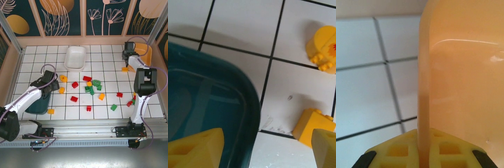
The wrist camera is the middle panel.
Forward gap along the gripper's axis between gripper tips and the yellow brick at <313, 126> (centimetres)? Measured along the approach axis, the fingertips are short of the yellow brick at <313, 126> by 5.1cm.
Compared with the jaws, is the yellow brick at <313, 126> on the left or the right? Compared with the jaws, the yellow brick at <313, 126> is off to the right.
